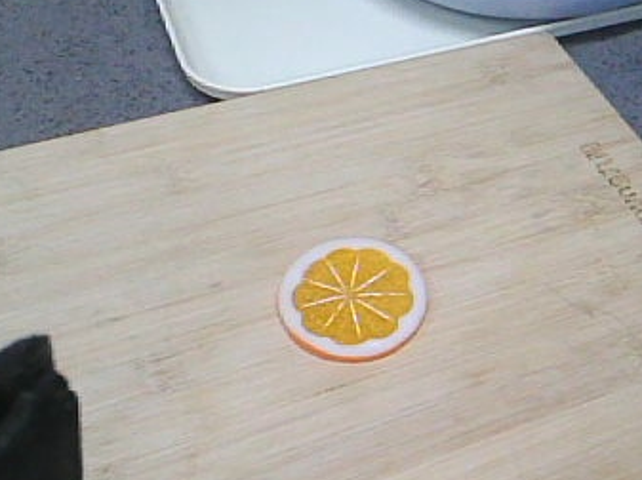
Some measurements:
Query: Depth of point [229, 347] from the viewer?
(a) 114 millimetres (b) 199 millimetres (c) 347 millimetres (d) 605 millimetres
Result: c
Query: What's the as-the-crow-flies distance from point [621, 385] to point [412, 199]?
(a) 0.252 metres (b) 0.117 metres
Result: b
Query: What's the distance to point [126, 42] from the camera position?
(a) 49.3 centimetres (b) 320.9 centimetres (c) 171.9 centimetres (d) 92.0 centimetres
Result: a
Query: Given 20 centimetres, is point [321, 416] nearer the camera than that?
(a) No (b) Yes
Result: a
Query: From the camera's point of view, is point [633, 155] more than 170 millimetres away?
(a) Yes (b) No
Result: a
